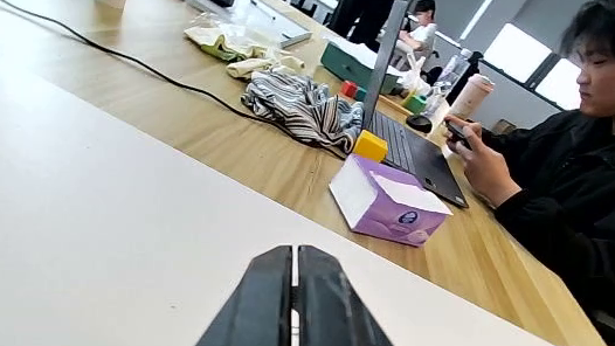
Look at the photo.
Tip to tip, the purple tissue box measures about 0.154 metres.
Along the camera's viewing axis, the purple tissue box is 0.432 metres out.
